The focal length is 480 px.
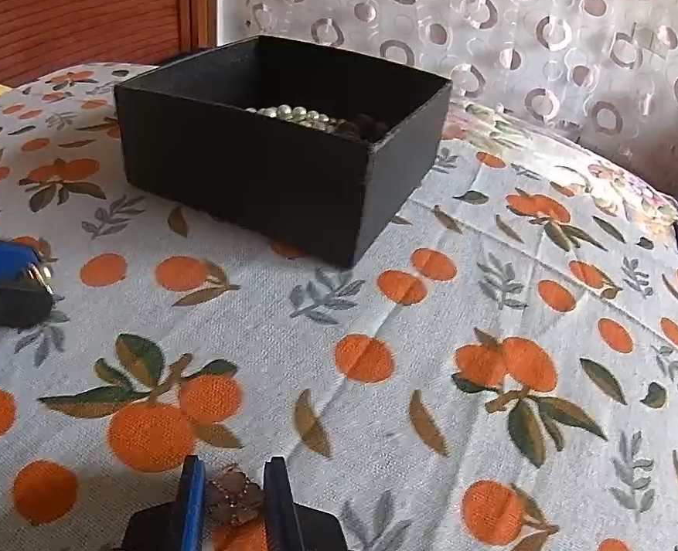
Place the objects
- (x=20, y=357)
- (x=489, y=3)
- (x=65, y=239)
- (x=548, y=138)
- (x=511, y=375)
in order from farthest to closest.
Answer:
(x=489, y=3) → (x=548, y=138) → (x=65, y=239) → (x=511, y=375) → (x=20, y=357)

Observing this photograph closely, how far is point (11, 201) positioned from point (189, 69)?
0.393 feet

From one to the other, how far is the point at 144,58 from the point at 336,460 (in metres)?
1.29

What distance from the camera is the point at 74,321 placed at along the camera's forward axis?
155 mm

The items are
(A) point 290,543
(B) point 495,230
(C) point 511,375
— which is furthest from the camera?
(B) point 495,230

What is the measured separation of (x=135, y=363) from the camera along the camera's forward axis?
0.475 ft

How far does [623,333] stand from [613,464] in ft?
0.26

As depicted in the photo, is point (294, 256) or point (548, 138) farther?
point (548, 138)

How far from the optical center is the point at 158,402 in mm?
135

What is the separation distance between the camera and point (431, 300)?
19.1 centimetres

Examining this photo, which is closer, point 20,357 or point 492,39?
point 20,357

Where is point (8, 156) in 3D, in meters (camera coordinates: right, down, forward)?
(-0.207, -0.088, 0.250)

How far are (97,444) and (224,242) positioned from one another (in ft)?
0.34

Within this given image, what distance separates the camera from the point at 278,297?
17.9cm

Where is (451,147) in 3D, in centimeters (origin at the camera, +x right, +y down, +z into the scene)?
(7.9, -8.7, 31.1)

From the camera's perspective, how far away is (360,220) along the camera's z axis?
17.9 centimetres

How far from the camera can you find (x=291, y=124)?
0.17 metres

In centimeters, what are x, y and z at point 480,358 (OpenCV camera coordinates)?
(5.4, 2.9, 17.1)

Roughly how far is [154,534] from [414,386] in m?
0.10

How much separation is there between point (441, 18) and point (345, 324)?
203.3 cm

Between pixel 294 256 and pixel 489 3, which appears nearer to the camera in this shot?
pixel 294 256

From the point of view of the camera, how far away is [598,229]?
0.27 meters

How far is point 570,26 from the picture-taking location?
159.5 cm
